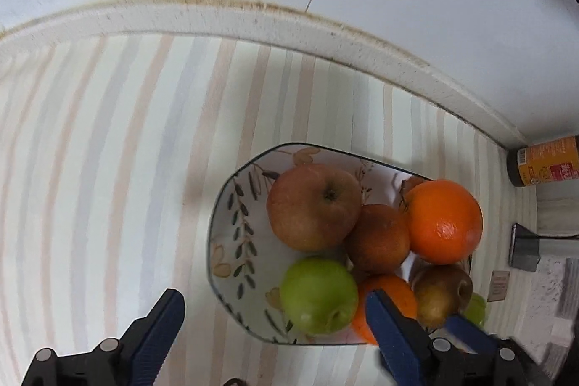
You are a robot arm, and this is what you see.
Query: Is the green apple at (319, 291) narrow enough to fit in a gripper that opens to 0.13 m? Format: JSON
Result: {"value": true}
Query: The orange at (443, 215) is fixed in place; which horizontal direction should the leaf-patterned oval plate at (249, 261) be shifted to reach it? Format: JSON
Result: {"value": "right"}
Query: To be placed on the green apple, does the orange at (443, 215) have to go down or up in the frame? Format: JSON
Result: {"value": "down"}
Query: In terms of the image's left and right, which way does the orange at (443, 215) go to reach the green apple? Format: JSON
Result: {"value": "left"}
